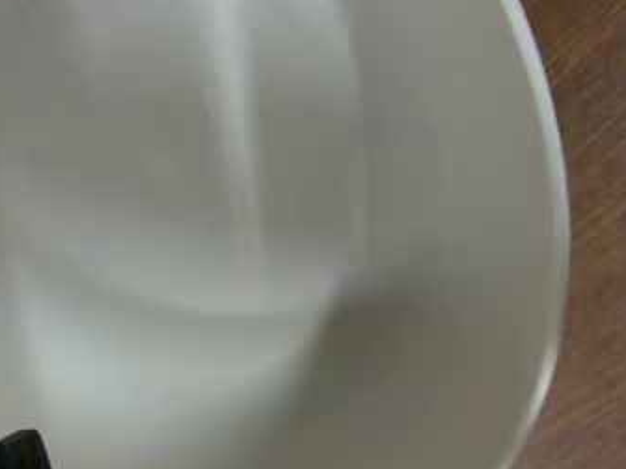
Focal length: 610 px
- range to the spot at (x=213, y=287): 6.9in
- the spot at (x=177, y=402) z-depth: 7.5in
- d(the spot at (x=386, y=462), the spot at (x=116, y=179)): 4.1in
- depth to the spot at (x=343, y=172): 5.9in
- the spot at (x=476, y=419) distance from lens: 4.9in
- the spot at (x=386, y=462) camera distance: 5.7in
